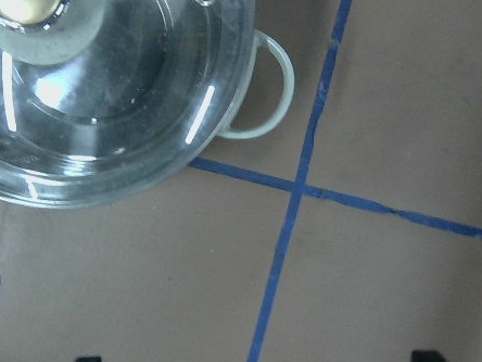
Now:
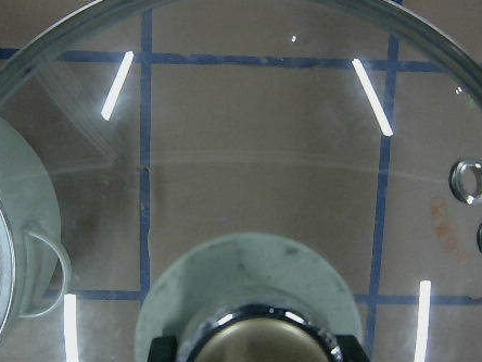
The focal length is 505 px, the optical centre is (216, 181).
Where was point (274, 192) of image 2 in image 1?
[463, 101]
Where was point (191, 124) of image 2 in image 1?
[395, 5]
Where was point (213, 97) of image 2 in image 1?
out of view
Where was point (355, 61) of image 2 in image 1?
out of view
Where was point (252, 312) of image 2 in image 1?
moved
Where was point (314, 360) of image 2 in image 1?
moved
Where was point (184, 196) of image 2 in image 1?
[368, 82]
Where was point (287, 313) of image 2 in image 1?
moved
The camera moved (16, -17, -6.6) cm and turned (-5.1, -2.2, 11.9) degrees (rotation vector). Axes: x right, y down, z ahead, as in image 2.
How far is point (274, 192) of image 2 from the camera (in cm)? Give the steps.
Same point in image 1: (463, 101)
Lens distortion: small
Without the rotation = (463, 101) rotated by (5.1, 2.2, -11.9) degrees = (466, -1)
Parallax in y = -1 − 192 = -193 px
Pixels from centre = -1 − 181 = -182 px
Depth = (focal length × move down − pixels from centre × move ahead) / parallax = (505 × (-17) − (-182) × (-6.6)) / (-193) = (-8585 − 1201.2) / (-193) = -9786.2 / (-193) = 50.7 cm
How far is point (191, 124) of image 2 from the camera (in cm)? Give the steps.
Same point in image 1: (395, 5)
Lens distortion: small
Without the rotation = (395, 5) rotated by (5.1, 2.2, -11.9) degrees = (377, -87)
Parallax in y = -87 − 124 = -211 px
Pixels from centre = -87 − 181 = -268 px
Depth = (focal length × move down − pixels from centre × move ahead) / parallax = (505 × (-17) − (-268) × (-6.6)) / (-211) = (-8585 − 1768.8) / (-211) = -10353.8 / (-211) = 49.1 cm
